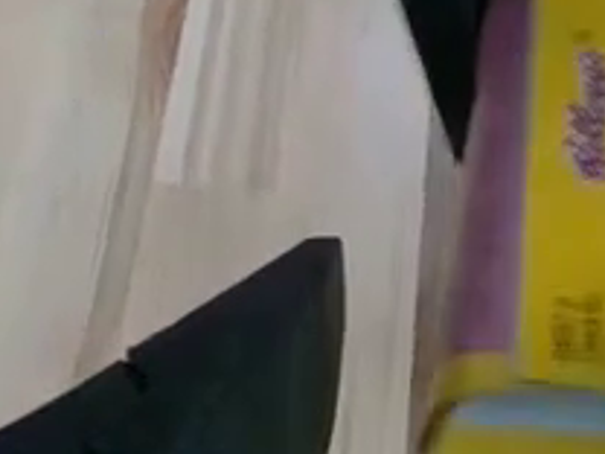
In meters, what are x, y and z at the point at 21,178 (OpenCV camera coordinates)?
(-0.088, -0.017, 0.326)

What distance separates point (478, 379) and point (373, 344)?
198mm

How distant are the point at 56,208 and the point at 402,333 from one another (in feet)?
0.388

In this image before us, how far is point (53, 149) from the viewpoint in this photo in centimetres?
32.8

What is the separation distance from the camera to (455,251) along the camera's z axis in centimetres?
10.5

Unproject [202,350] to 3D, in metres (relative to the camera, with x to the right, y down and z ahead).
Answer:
(-0.008, 0.010, 0.081)

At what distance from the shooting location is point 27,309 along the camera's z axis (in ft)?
1.019

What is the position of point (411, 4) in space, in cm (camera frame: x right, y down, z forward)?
(1.5, -2.9, 12.3)

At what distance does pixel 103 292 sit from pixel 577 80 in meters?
0.225

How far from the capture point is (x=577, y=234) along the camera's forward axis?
0.320 ft

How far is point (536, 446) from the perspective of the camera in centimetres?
9.4

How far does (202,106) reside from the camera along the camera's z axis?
32.6cm

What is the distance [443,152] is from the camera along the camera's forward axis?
0.308 meters

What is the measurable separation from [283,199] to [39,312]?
0.263 ft

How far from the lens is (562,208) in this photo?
0.099 m

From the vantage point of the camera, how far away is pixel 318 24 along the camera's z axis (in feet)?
1.085

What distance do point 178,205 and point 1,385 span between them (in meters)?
0.072
